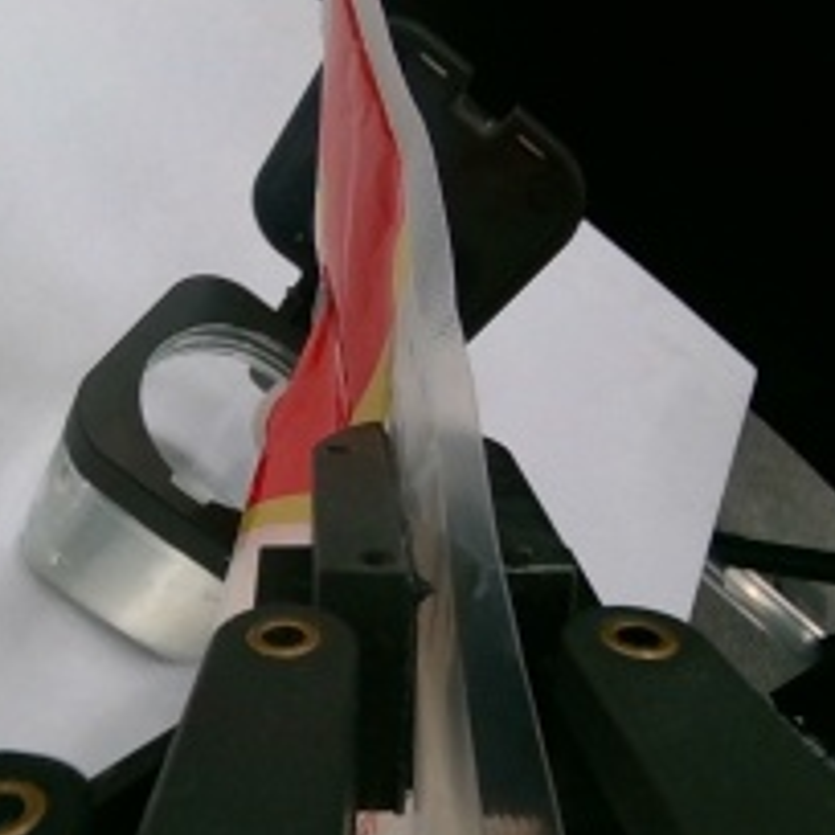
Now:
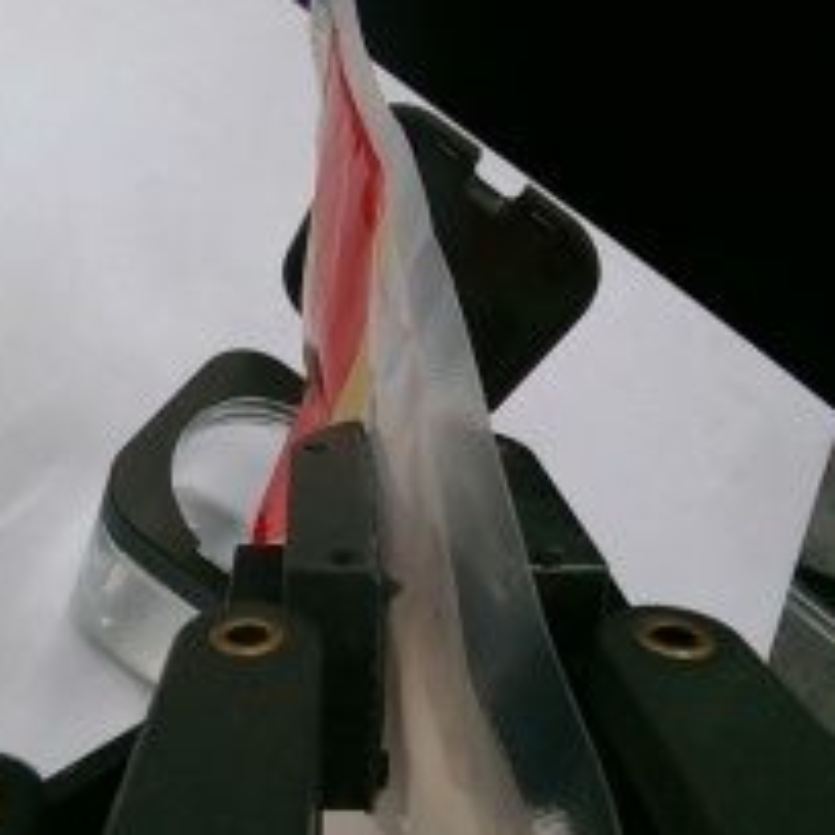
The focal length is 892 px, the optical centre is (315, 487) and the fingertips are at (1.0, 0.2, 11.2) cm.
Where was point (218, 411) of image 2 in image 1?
[185, 338]
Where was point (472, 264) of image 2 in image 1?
[457, 189]
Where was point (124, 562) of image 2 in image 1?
[86, 494]
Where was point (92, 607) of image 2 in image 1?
[43, 544]
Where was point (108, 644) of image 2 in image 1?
[59, 583]
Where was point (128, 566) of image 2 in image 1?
[90, 498]
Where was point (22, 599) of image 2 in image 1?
out of view
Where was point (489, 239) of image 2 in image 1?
[476, 163]
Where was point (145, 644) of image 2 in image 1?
[102, 585]
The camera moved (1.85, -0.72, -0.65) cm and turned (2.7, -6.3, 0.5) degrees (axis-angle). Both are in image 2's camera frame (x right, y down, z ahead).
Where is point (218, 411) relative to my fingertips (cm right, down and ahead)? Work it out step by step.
Match in image 1: (185, 338)
Lens distortion: small
With the camera's turn undone = (185, 338) rotated by (-2.7, 6.3, -0.5) degrees = (283, 383)
Parallax in x = 283 − 218 = 65 px
Pixels from centre = 283 − 315 = -32 px
Depth = (focal length × move right − pixels from centre × move ahead) ÷ parallax = (892 × 1.85 − (-32) × (-0.65)) ÷ 65 = (1650.2 − 20.8) ÷ 65 = 1629.4 ÷ 65 = 25.1 cm
Right of the camera = (x − centre x) × depth ÷ focal length = (218 − 315) × 25.1 ÷ 892 = -2.7 cm
Down from the camera = (y − centre y) × depth ÷ focal length = (411 − 487) × 25.1 ÷ 892 = -2.1 cm
Offset = (right, down, depth) − fingertips = (-2.7, -2.1, 25.1) − (1.0, 0.2, 11.2) = (-3.7, -2.3, 13.9) cm
Would closing now pinch that exact spot? no
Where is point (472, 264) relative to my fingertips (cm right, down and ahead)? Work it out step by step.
Match in image 1: (457, 189)
Lens distortion: small
With the camera's turn undone = (457, 189) rotated by (-2.7, 6.3, -0.5) degrees = (554, 227)
Parallax in x = 554 − 472 = 82 px
Pixels from centre = 554 − 315 = 239 px
Depth = (focal length × move right − pixels from centre × move ahead) ÷ parallax = (892 × 1.85 − 239 × (-0.65)) ÷ 82 = (1650.2 − (-155.35)) ÷ 82 = 1805.55 ÷ 82 = 22.0 cm
Right of the camera = (x − centre x) × depth ÷ focal length = (472 − 315) × 22.0 ÷ 892 = 3.9 cm
Down from the camera = (y − centre y) × depth ÷ focal length = (264 − 487) × 22.0 ÷ 892 = -5.5 cm
Offset = (right, down, depth) − fingertips = (3.9, -5.5, 22.0) − (1.0, 0.2, 11.2) = (2.9, -5.7, 10.8) cm
Would closing now pinch that exact spot? no
